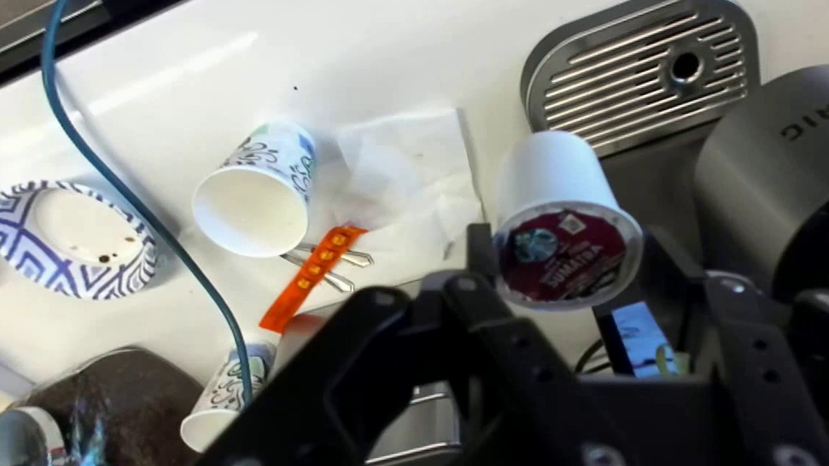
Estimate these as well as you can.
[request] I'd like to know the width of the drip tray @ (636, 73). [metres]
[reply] 0.123 metres
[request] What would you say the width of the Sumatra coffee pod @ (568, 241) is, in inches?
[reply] 1.6 inches
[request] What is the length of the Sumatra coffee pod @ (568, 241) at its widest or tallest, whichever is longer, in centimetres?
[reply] 6.2 centimetres
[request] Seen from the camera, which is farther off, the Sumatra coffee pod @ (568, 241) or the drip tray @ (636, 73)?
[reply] the drip tray
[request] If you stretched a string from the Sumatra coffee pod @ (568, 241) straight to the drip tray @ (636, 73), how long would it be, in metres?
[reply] 0.334 metres
